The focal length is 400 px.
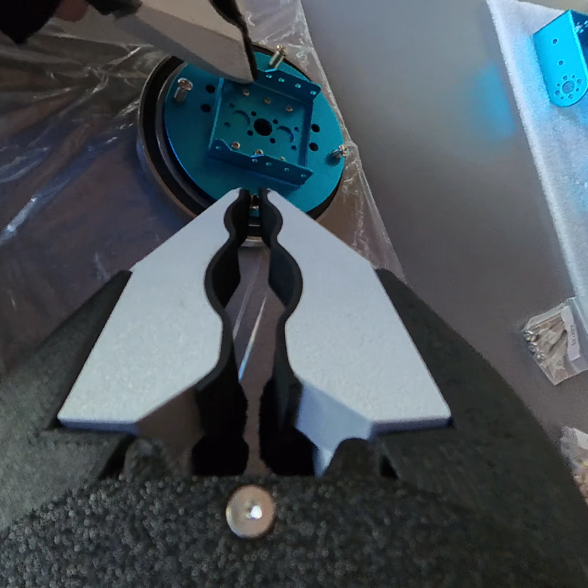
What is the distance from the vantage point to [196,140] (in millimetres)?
146

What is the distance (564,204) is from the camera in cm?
27.4

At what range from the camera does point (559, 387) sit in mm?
252

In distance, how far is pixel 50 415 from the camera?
6.5 centimetres

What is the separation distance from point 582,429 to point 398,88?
0.221 metres

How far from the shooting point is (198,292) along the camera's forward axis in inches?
3.47

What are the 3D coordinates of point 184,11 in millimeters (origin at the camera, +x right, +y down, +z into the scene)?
(-34, -88, 109)

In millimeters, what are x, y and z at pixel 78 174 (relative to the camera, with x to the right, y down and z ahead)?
(-85, -47, 143)

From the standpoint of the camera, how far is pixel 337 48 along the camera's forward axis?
0.210 m

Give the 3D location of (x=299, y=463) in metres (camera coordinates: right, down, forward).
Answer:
(0.000, 0.065, 0.172)

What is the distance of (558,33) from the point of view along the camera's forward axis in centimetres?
27.2

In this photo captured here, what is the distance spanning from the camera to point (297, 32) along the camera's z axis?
19.7 cm

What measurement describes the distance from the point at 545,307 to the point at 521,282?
0.073ft

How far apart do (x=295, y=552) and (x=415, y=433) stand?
2.7 centimetres

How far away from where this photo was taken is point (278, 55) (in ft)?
0.528
